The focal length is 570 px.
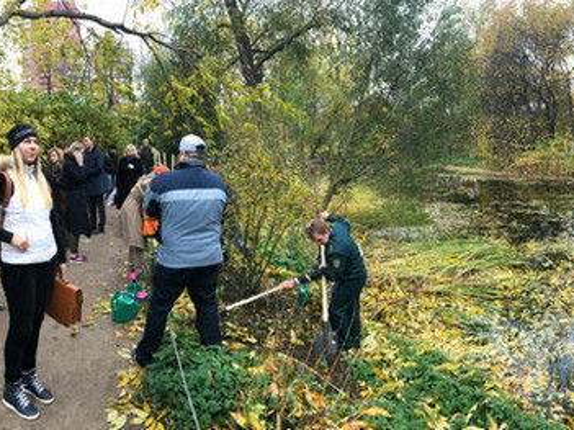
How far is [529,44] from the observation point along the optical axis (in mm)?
27355

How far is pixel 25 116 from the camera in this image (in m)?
9.15

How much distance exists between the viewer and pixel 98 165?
792 centimetres

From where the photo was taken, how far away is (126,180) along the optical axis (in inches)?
373

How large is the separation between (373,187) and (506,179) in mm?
14239

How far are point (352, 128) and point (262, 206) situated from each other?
6.28 m

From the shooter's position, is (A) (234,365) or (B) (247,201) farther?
(B) (247,201)

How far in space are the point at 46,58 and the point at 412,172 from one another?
22.7 feet

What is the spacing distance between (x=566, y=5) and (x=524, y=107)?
5.62m

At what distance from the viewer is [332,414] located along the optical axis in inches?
140

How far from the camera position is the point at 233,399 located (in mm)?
3564

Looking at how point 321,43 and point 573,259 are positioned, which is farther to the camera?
point 321,43

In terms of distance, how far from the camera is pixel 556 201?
1590 cm

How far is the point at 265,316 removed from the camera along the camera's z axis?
5605 millimetres

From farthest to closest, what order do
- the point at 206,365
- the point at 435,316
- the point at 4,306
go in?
the point at 435,316
the point at 4,306
the point at 206,365

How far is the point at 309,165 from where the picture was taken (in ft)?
33.6

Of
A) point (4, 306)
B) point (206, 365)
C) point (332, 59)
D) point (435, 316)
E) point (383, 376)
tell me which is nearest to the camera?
point (206, 365)

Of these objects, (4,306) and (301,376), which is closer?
(301,376)

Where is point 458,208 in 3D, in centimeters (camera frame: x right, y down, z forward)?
(483, -18, 1541)

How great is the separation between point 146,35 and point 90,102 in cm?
562

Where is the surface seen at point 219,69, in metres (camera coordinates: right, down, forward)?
(-0.63, -1.44, 5.86)

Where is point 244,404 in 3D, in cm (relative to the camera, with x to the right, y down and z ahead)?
(-23, 113, 349)

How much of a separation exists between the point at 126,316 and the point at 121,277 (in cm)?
207
